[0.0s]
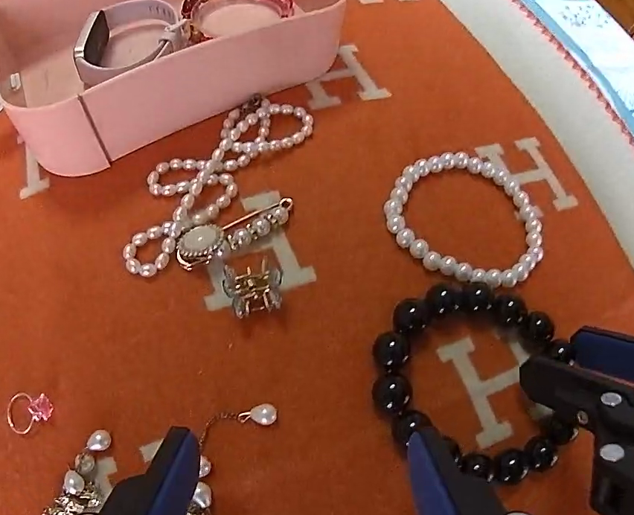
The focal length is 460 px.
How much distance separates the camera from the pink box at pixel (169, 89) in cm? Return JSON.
{"result_cm": 18.0}
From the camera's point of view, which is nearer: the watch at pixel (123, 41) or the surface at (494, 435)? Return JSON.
{"result": "surface at (494, 435)"}
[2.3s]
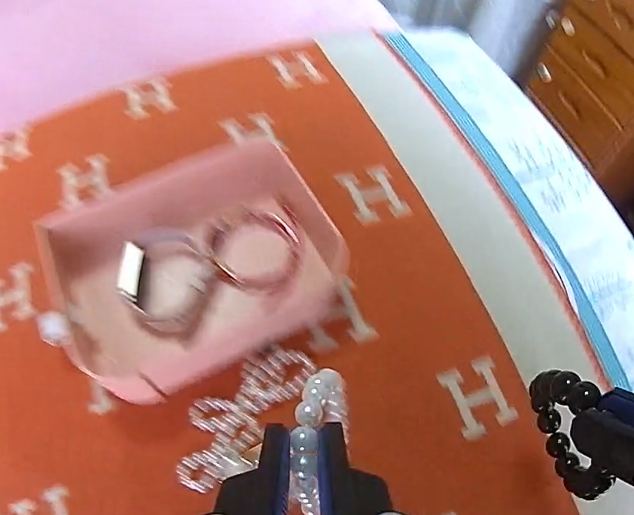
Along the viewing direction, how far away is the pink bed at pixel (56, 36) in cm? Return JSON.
{"result_cm": 67.8}
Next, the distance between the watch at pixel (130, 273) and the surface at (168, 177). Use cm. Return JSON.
{"result_cm": 7.0}
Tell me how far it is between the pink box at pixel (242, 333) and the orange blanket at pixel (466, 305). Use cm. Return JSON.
{"result_cm": 16.1}
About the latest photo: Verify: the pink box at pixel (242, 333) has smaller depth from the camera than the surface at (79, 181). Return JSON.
{"result": true}
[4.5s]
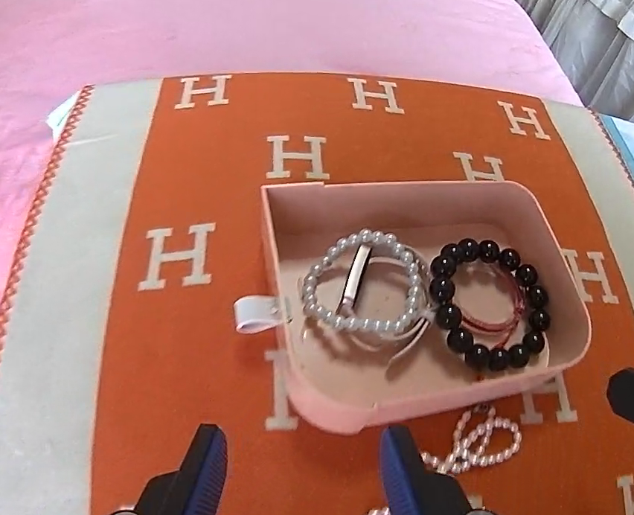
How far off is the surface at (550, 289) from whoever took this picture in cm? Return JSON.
{"result_cm": 26.3}
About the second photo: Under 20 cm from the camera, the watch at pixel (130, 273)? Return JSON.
{"result": false}
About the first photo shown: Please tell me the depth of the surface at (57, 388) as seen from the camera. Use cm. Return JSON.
{"result_cm": 15.3}
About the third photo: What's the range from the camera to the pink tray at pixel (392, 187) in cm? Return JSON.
{"result_cm": 26.4}
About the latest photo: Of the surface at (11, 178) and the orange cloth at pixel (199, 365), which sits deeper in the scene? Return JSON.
{"result": "surface at (11, 178)"}
